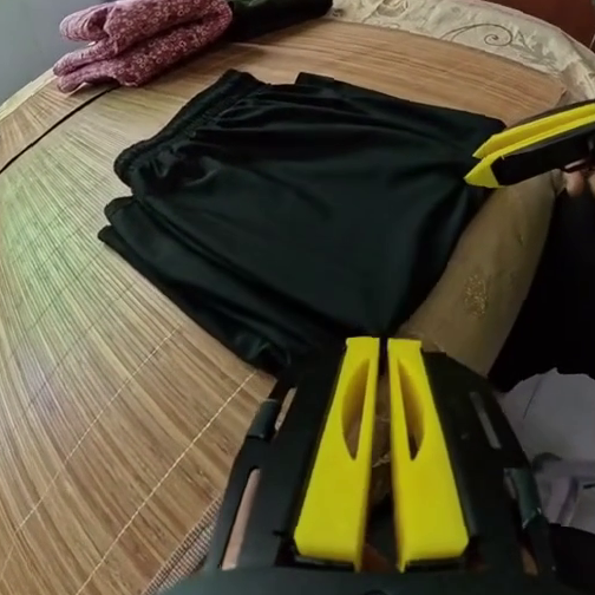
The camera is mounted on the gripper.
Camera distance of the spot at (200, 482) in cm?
16.6 centimetres.
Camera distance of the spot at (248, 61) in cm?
54.1 centimetres.
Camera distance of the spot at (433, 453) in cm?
6.9 centimetres.
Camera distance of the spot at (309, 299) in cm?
20.7 centimetres.
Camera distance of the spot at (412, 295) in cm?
20.5 centimetres.
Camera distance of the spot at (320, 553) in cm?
5.3 centimetres.
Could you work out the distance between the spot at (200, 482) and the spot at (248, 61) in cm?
65.0 centimetres.
